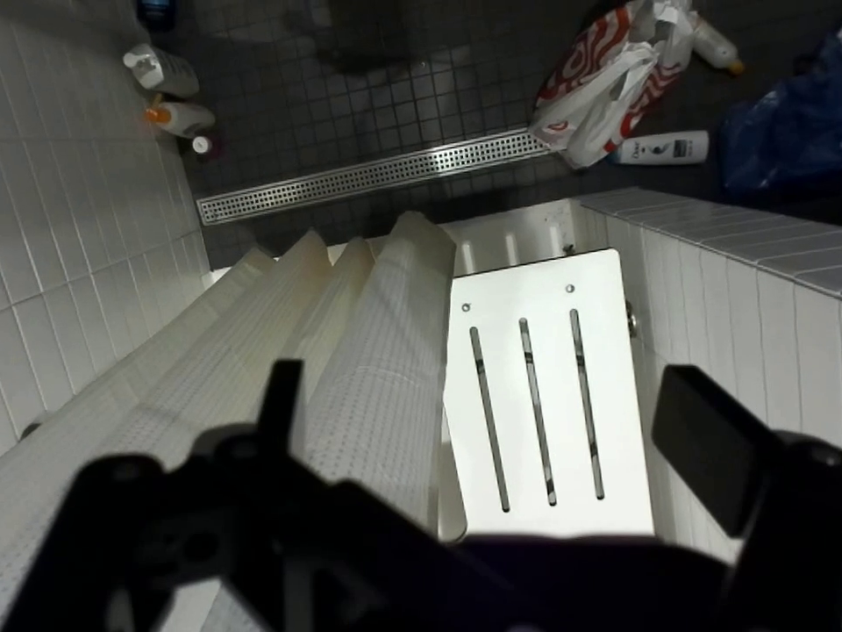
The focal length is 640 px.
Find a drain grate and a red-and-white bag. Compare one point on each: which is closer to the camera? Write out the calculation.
Drain grate: pixel (372, 179), depth ≈ 161.9 cm
Red-and-white bag: pixel (595, 80), depth ≈ 123.2 cm
Compare the depths: 123.2 < 161.9
Closer: red-and-white bag
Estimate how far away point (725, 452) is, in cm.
13.0
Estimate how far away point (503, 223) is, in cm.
160.2
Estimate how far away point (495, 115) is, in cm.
155.3
